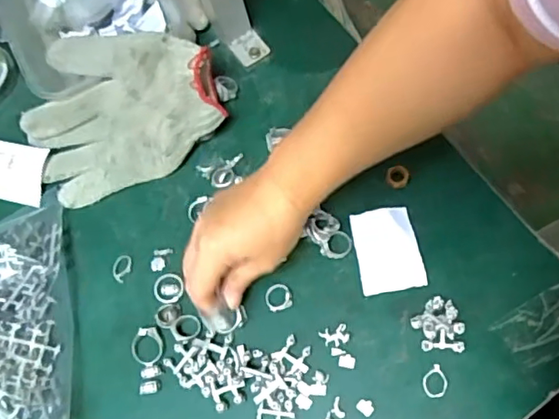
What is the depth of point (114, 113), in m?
0.46
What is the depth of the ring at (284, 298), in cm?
46.4
